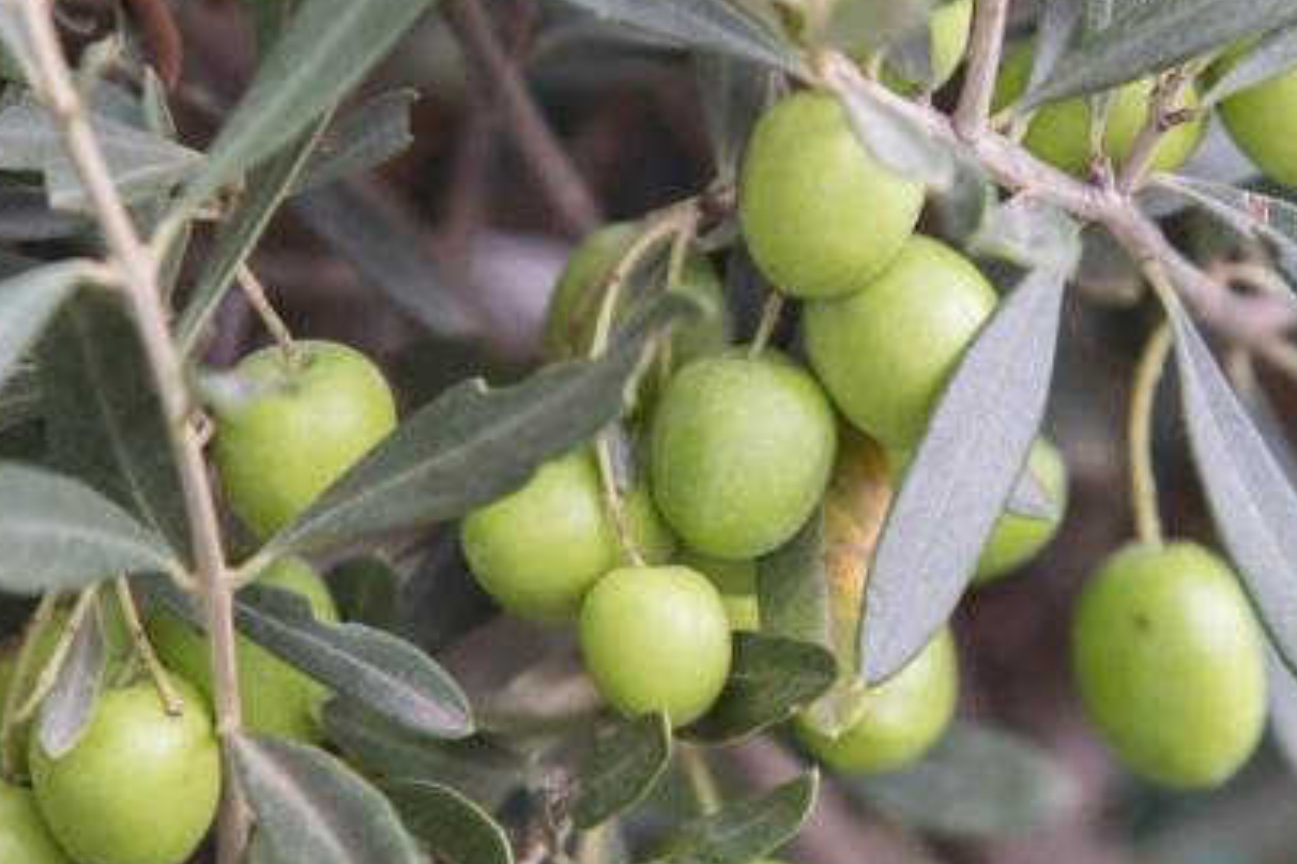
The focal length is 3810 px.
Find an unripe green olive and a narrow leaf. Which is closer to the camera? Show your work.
Unripe green olive: pixel (1170, 663), depth ~ 37.4 cm
Narrow leaf: pixel (479, 441), depth ~ 31.6 cm
Compare the depths: 31.6 < 37.4
Closer: narrow leaf
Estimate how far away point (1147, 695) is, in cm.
37.6
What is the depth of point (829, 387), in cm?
33.3
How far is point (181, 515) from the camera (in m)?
0.319
